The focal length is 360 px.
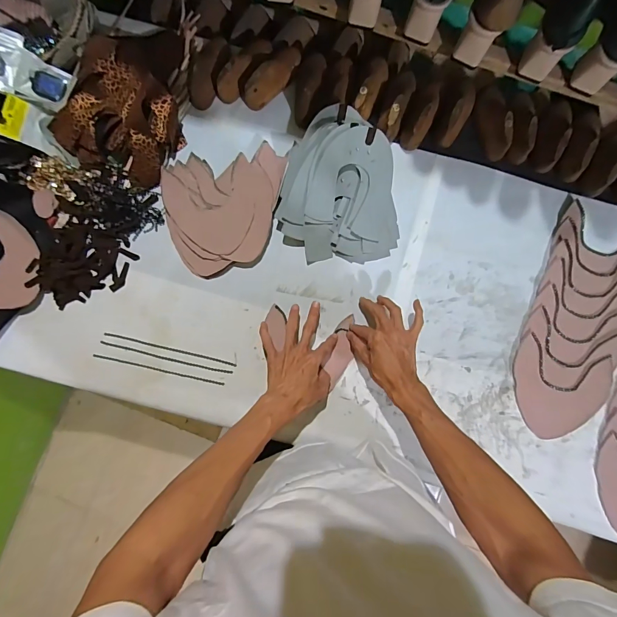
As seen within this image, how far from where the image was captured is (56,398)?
4.416ft

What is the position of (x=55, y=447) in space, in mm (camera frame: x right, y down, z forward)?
(-967, 532, 1358)

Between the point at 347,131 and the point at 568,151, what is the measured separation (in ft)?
1.291

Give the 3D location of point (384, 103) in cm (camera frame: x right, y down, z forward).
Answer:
(14.0, -37.5, 64.9)

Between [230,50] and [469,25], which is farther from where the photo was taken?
[230,50]

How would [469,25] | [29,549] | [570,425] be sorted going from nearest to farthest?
1. [469,25]
2. [570,425]
3. [29,549]

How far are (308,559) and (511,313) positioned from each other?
54.4 cm

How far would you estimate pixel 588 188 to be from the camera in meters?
0.636

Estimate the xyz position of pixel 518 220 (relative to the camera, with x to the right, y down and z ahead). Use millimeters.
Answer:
(385, -161, 650)

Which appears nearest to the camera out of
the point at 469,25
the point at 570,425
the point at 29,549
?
the point at 469,25

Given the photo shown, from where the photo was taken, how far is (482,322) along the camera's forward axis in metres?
0.640

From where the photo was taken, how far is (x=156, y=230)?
2.138 feet

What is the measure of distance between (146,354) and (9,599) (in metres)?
1.326

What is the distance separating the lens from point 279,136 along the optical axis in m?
0.671

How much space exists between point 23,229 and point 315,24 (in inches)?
28.07

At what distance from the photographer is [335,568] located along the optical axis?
271 mm

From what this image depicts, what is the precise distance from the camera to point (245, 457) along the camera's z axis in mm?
414

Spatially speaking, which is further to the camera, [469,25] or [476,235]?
[476,235]

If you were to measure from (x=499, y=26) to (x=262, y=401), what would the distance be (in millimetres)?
610

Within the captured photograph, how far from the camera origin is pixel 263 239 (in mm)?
640

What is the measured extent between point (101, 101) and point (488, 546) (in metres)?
0.825

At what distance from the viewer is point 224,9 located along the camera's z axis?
743 millimetres

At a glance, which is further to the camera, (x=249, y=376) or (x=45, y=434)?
(x=45, y=434)
